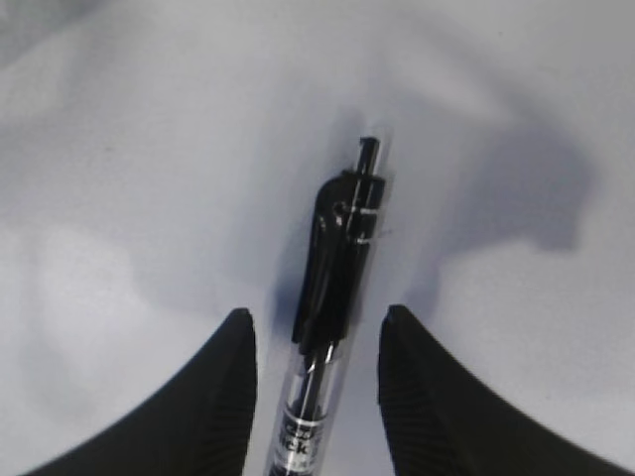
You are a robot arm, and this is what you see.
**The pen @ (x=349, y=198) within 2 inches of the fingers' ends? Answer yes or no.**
yes

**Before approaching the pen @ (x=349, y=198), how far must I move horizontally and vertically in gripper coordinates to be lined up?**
right: 0.3 inches; up: 1.2 inches

